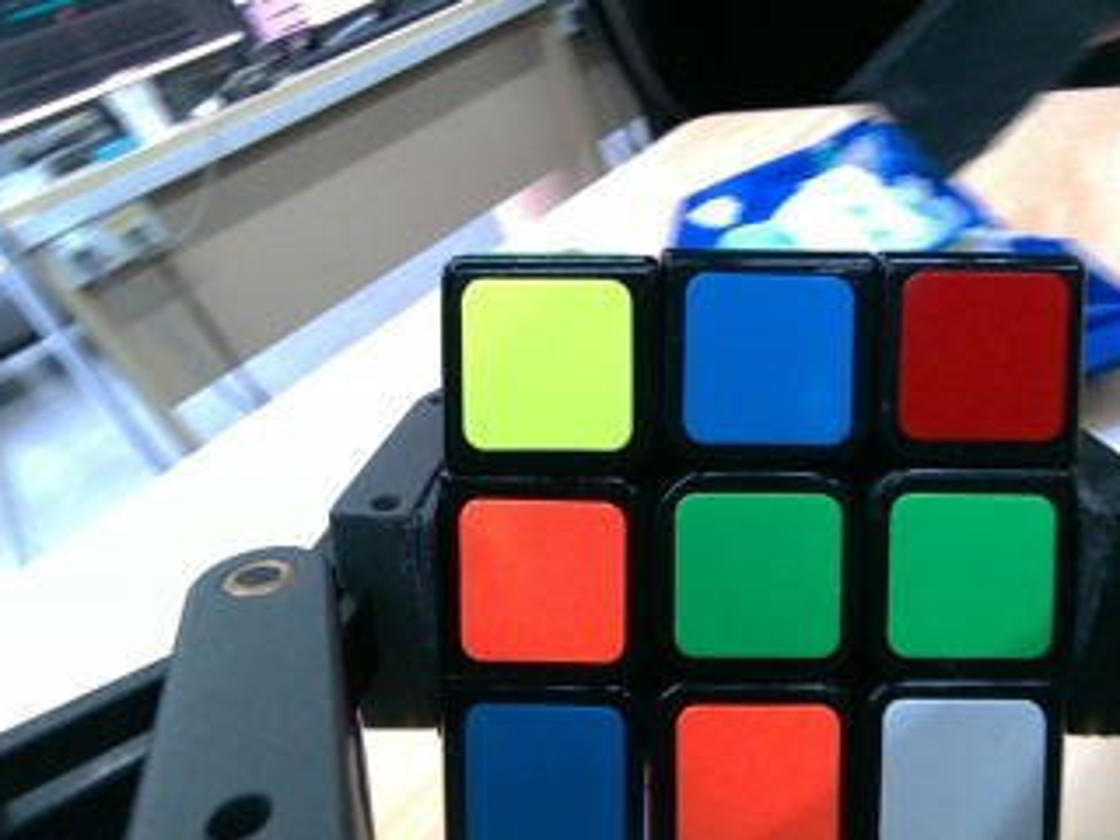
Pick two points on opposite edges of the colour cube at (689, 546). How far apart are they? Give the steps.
True size: about 6.0 cm
Edge pixels: (439, 546), (1076, 546)
Size in pixels = 1076 - 439 = 637 px
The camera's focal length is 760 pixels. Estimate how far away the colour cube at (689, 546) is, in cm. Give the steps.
Depth = focal length * true size / size in pixels = 760 * 6.0 / 637 = 7.2 cm
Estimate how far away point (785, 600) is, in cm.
7.2
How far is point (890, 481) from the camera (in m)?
0.072
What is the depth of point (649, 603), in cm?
7.4
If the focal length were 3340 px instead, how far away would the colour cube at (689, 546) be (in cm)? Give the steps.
Depth = focal length * true size / size in pixels = 3340 * 6.0 / 637 = 31.5 cm
